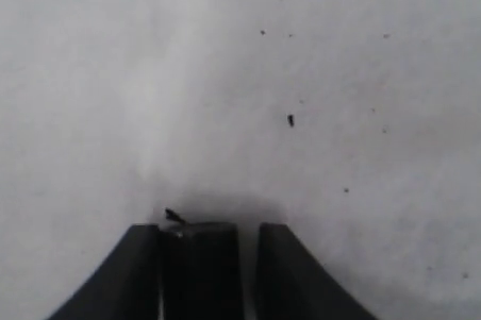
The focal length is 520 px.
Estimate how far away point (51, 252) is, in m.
0.131
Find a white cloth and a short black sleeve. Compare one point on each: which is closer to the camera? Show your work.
White cloth: at (182, 51), depth ~ 13.0 cm
Short black sleeve: at (205, 316), depth ~ 10.6 cm
Depths: 10.6 < 13.0
Closer: short black sleeve
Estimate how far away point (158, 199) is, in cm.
12.9
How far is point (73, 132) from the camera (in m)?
0.132
